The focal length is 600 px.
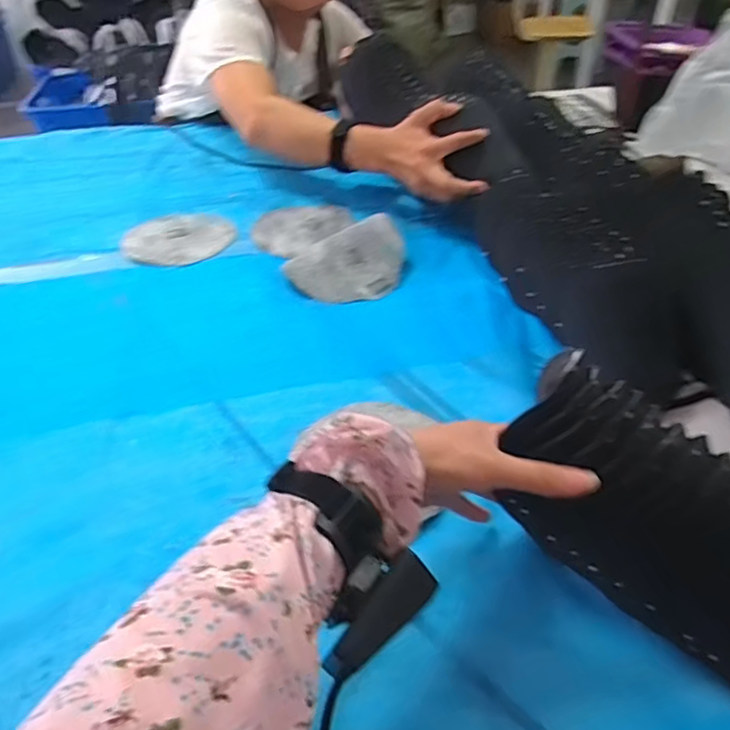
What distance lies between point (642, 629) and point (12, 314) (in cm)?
69.2

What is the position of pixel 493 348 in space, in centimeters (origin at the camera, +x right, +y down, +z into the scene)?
(13.5, -1.7, 63.2)

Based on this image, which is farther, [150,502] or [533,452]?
[150,502]

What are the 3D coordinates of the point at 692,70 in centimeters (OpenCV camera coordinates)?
(42.0, -37.8, 77.5)

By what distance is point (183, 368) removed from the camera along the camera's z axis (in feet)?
1.996

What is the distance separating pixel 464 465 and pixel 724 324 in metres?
0.339

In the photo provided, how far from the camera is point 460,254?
0.749 m

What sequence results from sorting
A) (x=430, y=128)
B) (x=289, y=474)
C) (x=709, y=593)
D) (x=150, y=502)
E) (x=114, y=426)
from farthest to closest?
1. (x=430, y=128)
2. (x=114, y=426)
3. (x=150, y=502)
4. (x=709, y=593)
5. (x=289, y=474)

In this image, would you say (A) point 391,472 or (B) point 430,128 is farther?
(B) point 430,128

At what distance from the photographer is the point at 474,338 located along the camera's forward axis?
648 mm

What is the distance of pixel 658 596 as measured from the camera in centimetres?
38.6

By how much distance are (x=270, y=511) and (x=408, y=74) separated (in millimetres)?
728

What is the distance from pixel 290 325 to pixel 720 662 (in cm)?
46.9

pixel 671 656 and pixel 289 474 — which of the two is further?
pixel 671 656

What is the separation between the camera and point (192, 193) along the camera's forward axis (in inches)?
36.14

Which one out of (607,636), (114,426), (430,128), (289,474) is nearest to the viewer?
(289,474)

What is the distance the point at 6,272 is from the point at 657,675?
802 millimetres

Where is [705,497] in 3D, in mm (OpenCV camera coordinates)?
(204, 79, 361)

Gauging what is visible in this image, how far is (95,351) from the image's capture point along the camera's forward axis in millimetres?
633

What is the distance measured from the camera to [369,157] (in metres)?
0.808

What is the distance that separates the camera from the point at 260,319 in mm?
659

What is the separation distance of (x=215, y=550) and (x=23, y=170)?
959 mm

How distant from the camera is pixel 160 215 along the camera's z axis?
0.858 metres
